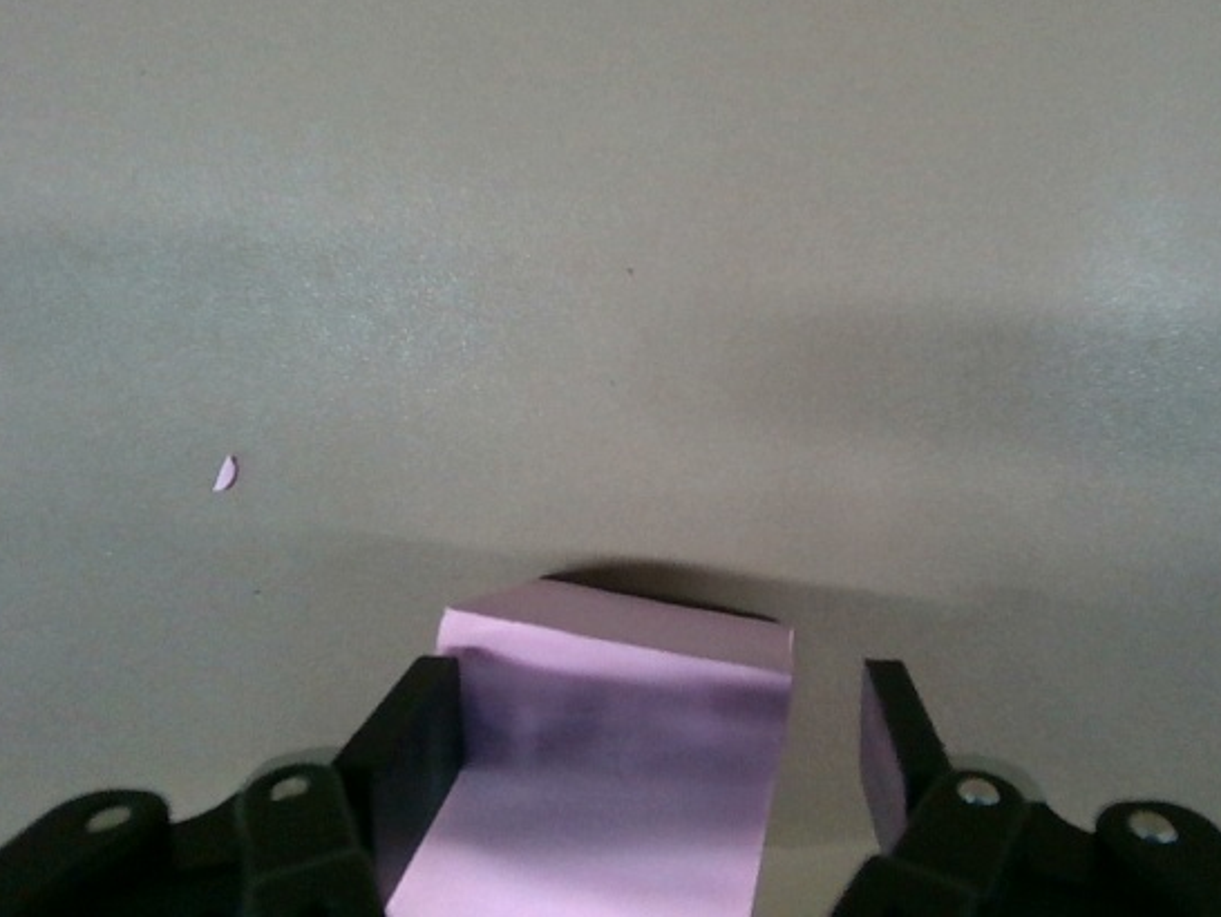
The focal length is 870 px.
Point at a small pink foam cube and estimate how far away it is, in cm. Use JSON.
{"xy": [622, 750], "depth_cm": 15.2}
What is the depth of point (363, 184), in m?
0.21
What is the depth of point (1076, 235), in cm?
20.5
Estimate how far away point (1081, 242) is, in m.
0.20
